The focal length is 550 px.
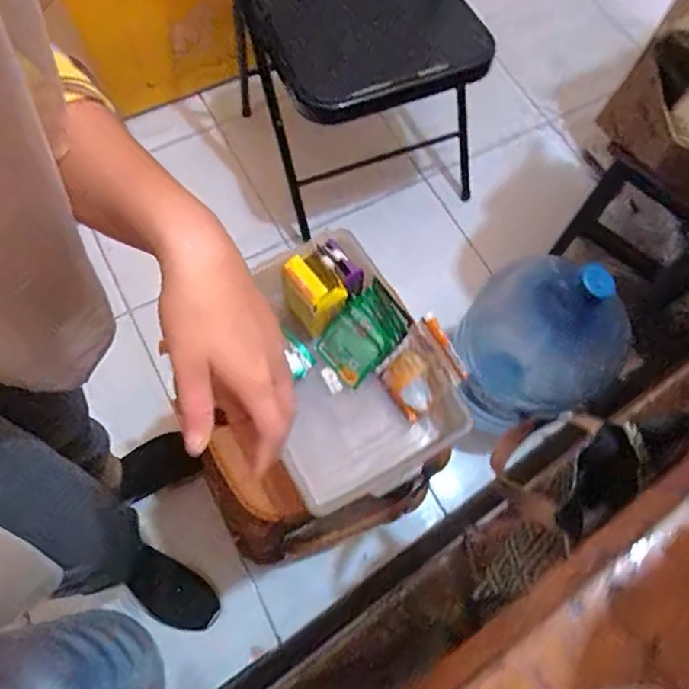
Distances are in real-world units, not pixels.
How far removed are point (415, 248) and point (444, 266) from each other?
0.10m

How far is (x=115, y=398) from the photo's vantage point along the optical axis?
3.738 feet

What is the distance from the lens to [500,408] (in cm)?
102.9

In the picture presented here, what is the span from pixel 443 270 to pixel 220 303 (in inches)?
47.35

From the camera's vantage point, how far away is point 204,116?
146.5 cm

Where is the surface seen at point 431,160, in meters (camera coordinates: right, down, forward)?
(0.224, -0.477, 1.439)

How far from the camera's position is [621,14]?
2.03 metres

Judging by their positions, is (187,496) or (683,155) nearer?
(683,155)

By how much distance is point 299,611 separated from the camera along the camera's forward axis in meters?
1.07

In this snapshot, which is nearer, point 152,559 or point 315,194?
point 152,559

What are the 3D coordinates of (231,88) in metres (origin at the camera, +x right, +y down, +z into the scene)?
(-0.286, -0.647, 1.403)

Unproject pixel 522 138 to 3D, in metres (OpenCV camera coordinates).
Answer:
(0.503, -0.582, 1.567)

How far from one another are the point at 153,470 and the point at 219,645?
34.4 cm

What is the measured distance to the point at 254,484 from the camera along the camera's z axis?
623mm

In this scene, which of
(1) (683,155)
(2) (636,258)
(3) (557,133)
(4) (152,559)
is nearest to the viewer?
(1) (683,155)

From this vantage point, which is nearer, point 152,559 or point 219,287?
point 219,287

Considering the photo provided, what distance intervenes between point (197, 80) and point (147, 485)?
36.31 inches

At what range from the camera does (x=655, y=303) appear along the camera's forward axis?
137.6cm

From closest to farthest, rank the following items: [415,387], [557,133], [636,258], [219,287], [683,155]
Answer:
[219,287] < [415,387] < [683,155] < [636,258] < [557,133]

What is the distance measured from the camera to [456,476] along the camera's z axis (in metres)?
1.16

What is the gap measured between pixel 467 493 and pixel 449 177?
80.5cm

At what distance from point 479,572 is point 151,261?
81.6 centimetres

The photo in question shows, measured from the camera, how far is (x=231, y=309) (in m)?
0.31
